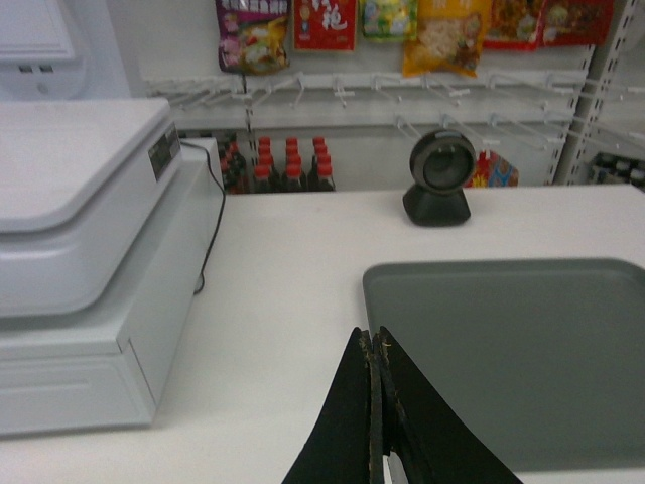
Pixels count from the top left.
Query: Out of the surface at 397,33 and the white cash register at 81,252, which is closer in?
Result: The white cash register at 81,252.
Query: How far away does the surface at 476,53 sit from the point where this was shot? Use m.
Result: 0.954 m.
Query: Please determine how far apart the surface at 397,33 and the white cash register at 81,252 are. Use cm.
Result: 88.7 cm.
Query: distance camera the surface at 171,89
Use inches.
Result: 38.2 in.
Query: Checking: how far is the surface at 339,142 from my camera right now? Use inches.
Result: 43.0 in.
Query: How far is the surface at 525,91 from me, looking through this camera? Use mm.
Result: 1056 mm.
